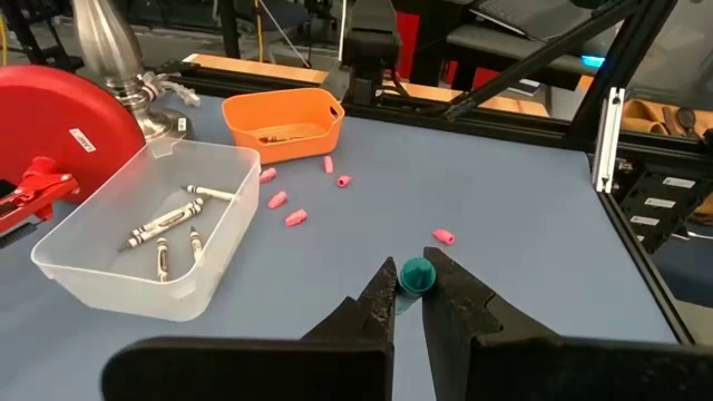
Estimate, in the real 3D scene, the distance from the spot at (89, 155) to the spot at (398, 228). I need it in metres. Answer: 0.329 metres.
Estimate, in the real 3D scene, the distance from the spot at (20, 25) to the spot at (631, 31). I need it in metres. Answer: 2.956 metres.
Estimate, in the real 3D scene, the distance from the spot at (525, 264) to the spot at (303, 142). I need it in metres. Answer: 0.306 metres.
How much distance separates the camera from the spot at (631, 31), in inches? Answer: 18.6 inches.
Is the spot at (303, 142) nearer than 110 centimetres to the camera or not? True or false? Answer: True.
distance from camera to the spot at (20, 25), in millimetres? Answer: 2090 millimetres.
